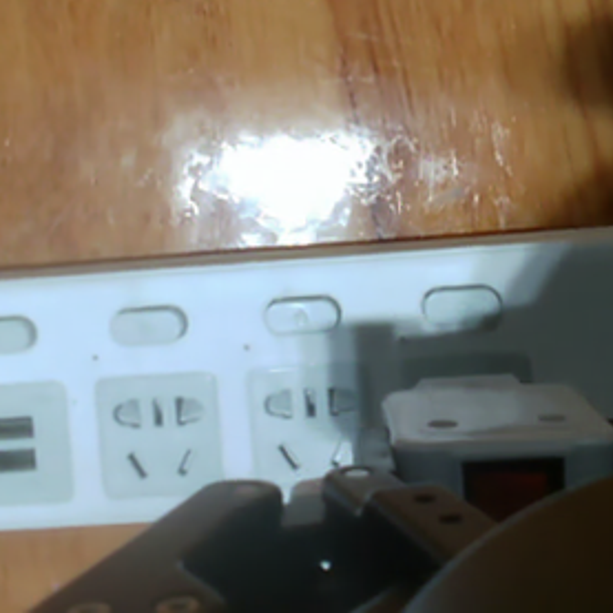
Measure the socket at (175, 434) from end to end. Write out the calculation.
Actual size ≈ 3.3 cm
Edge pixels: (101, 439), (220, 431)
Apparent size = √((220 − 101)² + (439 − 431)²) = 119 px
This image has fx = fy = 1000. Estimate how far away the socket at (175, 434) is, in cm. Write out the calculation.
Depth = focal length × actual size / apparent size = 1000 × 3.3 / 119 = 27.7 cm
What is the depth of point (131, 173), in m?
0.30
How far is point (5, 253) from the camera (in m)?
0.31
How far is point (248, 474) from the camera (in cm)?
27.0
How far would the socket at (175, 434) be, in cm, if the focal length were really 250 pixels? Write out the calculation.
Depth = focal length × actual size / apparent size = 250 × 3.3 / 119 = 6.9 cm
